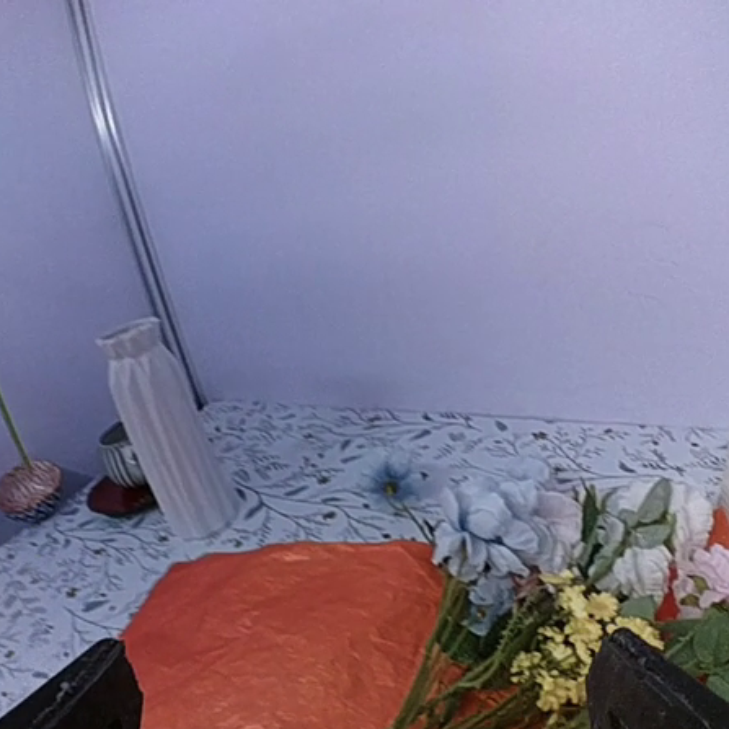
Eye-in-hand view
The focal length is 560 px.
Prompt: If the hand sits mid-frame, which side of it, left or right, has more room to spare because of the bouquet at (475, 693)?
Response: left

Prompt: As the camera sees it, are both 'the gripper isn't left of the bouquet' and 'the bouquet isn't right of the gripper' true?
Response: no

